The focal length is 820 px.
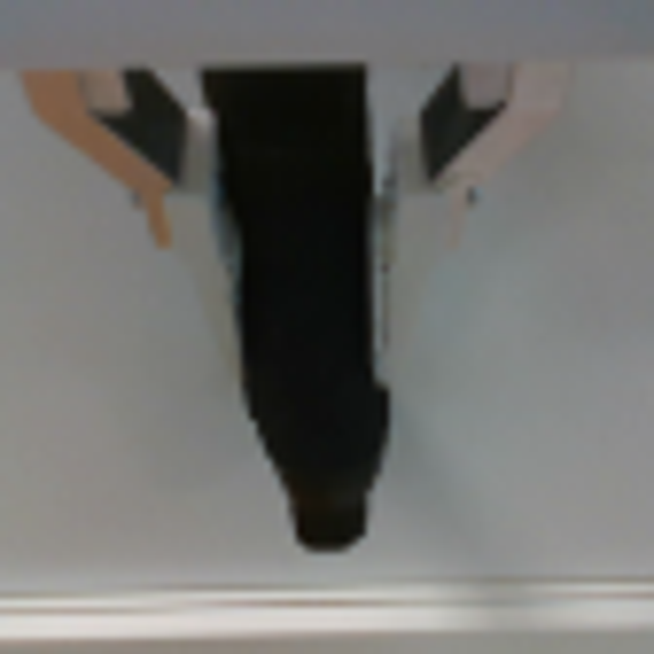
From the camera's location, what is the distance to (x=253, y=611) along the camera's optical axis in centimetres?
29.7

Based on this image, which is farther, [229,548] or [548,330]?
[229,548]

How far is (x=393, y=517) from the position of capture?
0.28 metres

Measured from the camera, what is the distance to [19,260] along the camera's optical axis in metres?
0.24

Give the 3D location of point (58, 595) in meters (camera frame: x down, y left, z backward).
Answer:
(0.098, 0.101, -0.303)

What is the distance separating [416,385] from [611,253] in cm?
6.9

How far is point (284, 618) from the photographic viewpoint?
29.5 centimetres

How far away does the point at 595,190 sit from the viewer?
221mm

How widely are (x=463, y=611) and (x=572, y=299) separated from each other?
0.12m

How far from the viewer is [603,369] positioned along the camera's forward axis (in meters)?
0.25

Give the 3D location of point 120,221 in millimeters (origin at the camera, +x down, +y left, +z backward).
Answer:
(-30, 60, -229)

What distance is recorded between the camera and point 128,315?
0.800 ft

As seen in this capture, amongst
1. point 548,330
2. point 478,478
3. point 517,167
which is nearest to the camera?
point 517,167

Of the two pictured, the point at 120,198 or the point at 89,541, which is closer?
the point at 120,198

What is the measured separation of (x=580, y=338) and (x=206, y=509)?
13.8 cm

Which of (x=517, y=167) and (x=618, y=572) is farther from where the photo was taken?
(x=618, y=572)

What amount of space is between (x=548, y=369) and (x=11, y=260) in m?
0.16

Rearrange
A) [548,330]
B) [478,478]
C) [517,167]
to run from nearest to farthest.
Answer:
1. [517,167]
2. [548,330]
3. [478,478]

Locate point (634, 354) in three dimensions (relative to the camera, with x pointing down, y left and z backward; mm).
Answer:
(8, -90, -247)

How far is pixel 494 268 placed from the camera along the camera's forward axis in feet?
0.77

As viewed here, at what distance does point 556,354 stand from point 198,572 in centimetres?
15.1

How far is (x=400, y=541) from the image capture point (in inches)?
11.40

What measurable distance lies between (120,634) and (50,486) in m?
0.06
